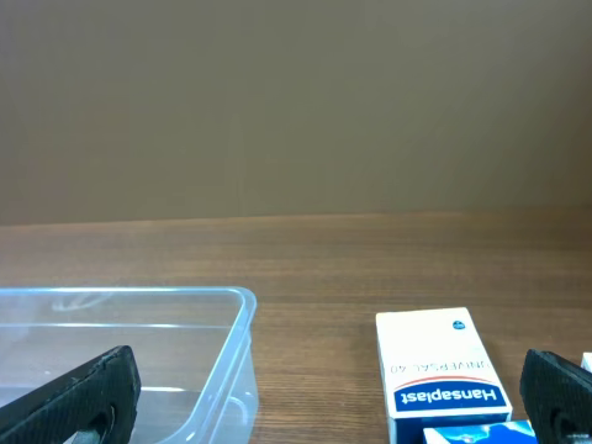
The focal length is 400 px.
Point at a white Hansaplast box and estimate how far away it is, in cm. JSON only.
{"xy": [440, 382], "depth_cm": 27.9}
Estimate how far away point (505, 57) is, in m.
0.525
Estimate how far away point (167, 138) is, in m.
0.599
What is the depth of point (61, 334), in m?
0.317
